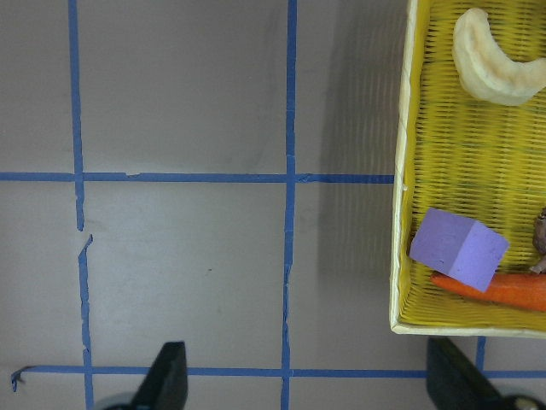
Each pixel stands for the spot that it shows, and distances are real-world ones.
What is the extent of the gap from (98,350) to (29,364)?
0.090 meters

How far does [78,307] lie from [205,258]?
16.8 centimetres

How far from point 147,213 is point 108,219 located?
0.151ft

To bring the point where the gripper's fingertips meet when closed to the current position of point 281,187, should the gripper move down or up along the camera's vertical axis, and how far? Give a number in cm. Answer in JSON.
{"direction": "up", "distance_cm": 8.0}

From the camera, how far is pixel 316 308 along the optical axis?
1.558ft

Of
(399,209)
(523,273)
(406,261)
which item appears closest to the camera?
(399,209)

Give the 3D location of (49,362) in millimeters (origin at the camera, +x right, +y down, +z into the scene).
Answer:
(-278, 193, 488)

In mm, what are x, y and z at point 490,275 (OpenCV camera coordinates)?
(216, 69, 396)

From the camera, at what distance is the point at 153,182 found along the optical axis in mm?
458

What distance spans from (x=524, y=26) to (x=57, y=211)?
0.563 meters

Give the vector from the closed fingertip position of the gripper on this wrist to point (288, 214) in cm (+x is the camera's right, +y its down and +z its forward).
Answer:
(0.5, -4.8, 30.0)

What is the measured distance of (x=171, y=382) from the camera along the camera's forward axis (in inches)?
4.92

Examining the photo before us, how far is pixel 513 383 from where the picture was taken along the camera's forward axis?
48.5 cm

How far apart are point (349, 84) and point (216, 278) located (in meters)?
0.270

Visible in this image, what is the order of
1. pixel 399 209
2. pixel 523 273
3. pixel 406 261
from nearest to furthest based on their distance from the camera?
1. pixel 399 209
2. pixel 406 261
3. pixel 523 273

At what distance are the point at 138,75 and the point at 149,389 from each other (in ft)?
1.318

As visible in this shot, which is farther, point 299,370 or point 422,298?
point 299,370

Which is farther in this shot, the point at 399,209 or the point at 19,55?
the point at 19,55

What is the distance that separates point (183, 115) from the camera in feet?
1.468

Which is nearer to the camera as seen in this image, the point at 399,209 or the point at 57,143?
the point at 399,209

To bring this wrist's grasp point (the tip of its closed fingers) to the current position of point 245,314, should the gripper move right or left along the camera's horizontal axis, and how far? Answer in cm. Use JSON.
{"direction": "left", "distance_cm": 4.7}

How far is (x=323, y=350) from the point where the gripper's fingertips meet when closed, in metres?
0.345

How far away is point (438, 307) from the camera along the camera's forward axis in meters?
0.431

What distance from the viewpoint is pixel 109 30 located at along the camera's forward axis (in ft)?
1.431

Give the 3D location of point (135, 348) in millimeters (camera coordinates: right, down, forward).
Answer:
(-170, 174, 484)

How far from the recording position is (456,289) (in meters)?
0.438

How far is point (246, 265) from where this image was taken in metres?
0.469
